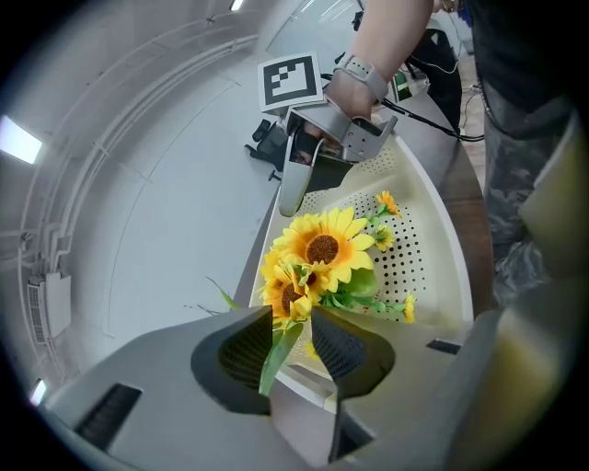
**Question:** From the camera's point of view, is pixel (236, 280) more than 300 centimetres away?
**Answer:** no

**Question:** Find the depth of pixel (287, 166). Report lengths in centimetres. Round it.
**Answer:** 16 centimetres

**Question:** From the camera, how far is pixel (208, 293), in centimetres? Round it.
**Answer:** 173 centimetres

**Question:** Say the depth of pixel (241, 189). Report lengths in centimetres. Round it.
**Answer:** 192 centimetres

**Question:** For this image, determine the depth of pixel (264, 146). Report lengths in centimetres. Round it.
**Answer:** 173 centimetres

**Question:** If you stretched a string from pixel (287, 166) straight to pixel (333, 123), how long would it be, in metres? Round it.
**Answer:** 0.07 metres

